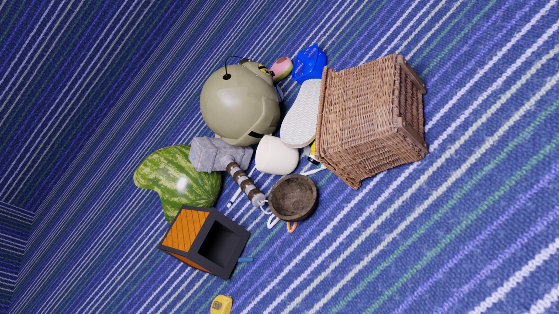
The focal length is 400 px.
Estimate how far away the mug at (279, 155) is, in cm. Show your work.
Opposite edges: (255, 155), (299, 155)
Physical size across the line of sight ≈ 11.8 cm
Size in pixels = 299 - 255 = 44 px
Depth = focal length * physical size / size in pixels = 400 * 11.8 / 44 = 107.3 cm
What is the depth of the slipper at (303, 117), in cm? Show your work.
Opposite edges: (305, 81), (297, 148)
Physical size across the line of sight ≈ 18.5 cm
Size in pixels = sqrt((305 - 297)^2 + (148 - 81)^2) = 67 px
Depth = focal length * physical size / size in pixels = 400 * 18.5 / 67 = 110.4 cm
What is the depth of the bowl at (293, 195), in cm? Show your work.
Opposite edges: (267, 197), (318, 197)
Physical size across the line of sight ≈ 12.2 cm
Size in pixels = 318 - 267 = 51 px
Depth = focal length * physical size / size in pixels = 400 * 12.2 / 51 = 95.7 cm
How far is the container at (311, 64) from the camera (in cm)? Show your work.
Opposite edges: (316, 44), (300, 84)
Physical size across the line of sight ≈ 13.0 cm
Size in pixels = sqrt((316 - 300)^2 + (84 - 44)^2) = 43 px
Depth = focal length * physical size / size in pixels = 400 * 13.0 / 43 = 120.9 cm
